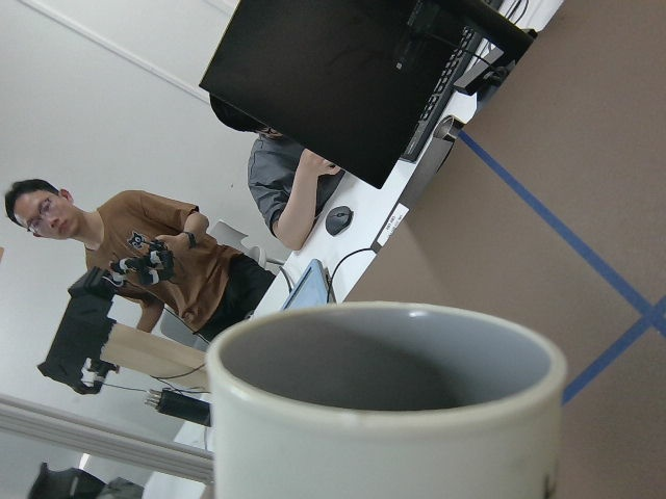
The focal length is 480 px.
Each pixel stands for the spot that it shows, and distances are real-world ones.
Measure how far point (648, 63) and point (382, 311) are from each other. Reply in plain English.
In the real scene, point (648, 63) and point (382, 311) are separated by 0.456 meters, point to point.
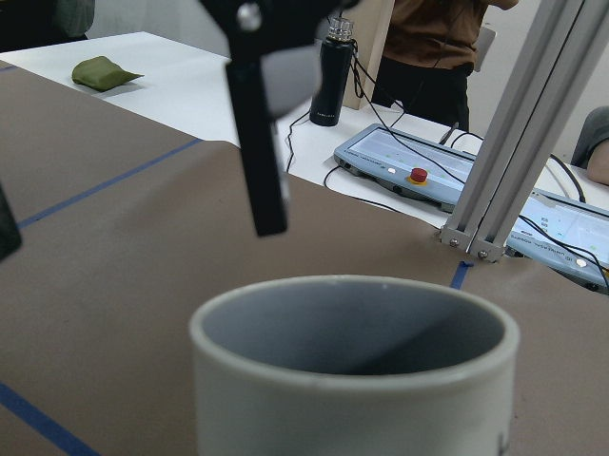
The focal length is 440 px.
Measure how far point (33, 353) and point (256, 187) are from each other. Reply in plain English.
In the real scene, point (33, 353) and point (256, 187) are separated by 0.222 meters, point to point.
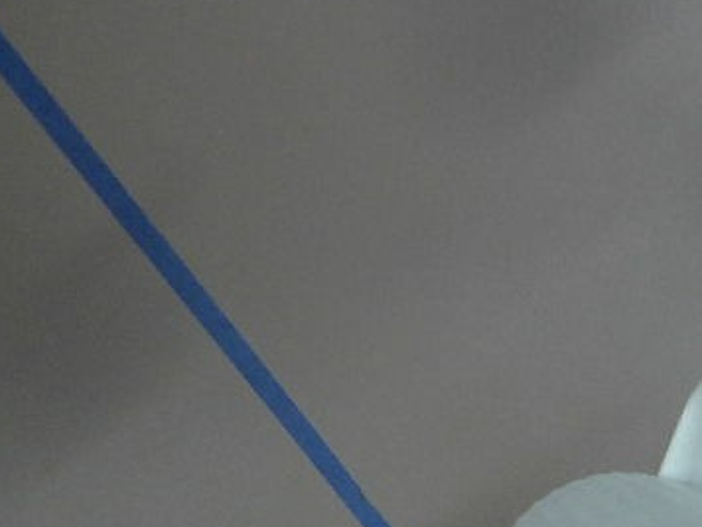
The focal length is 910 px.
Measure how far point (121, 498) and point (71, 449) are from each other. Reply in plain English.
In the real scene, point (121, 498) and point (71, 449) are separated by 0.030 meters, point to point.
